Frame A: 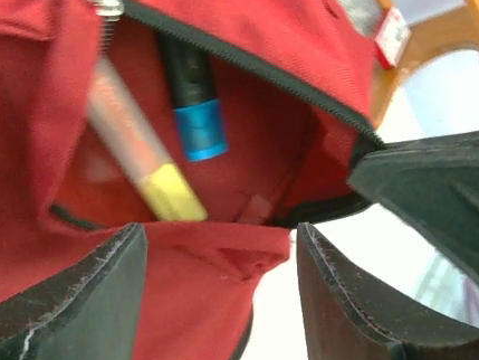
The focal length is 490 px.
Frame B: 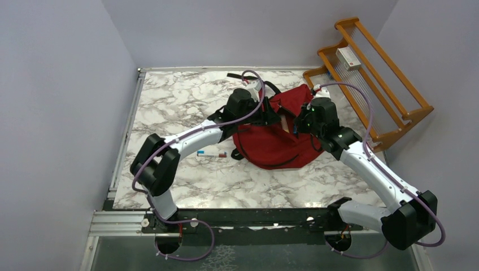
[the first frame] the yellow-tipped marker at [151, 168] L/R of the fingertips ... left
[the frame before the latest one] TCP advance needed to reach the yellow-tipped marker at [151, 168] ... 0.081 meters
